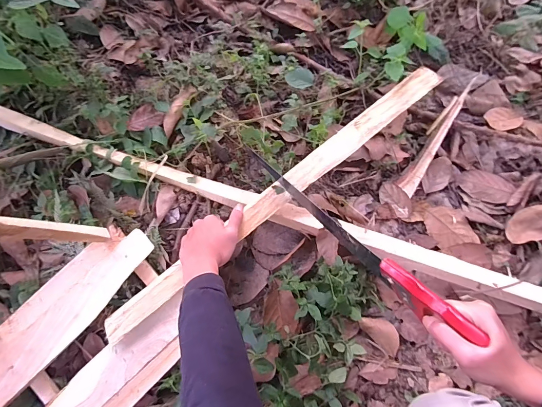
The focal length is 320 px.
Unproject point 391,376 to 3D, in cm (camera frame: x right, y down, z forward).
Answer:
(22.0, 31.4, 57.6)

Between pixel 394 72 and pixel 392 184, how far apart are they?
22.4 cm

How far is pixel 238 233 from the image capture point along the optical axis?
0.544 metres

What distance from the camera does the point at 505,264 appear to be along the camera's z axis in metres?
0.617

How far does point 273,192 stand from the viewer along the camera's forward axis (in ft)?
1.861

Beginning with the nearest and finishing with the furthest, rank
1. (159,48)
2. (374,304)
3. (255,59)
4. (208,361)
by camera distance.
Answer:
(208,361) < (374,304) < (255,59) < (159,48)

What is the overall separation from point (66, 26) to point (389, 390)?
1004 mm

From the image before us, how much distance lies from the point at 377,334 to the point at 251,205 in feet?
1.098

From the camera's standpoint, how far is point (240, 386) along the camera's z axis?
0.990 feet

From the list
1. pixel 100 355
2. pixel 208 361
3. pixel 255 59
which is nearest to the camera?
pixel 208 361

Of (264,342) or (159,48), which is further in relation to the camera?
(159,48)

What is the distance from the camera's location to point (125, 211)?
599 mm

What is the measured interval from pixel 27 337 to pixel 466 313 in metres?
0.645

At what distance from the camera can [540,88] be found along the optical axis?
751mm

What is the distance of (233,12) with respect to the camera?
2.581 ft

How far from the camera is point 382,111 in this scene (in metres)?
0.580

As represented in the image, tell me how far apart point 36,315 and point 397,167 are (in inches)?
28.93

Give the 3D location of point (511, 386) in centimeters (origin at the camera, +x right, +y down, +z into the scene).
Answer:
(25.3, 19.2, 33.2)

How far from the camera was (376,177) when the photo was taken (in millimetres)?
684

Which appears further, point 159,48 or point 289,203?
point 159,48

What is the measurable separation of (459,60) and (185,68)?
66.6 centimetres

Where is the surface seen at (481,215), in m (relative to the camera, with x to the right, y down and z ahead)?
(0.433, 0.024, 0.650)

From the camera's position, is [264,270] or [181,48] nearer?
[264,270]
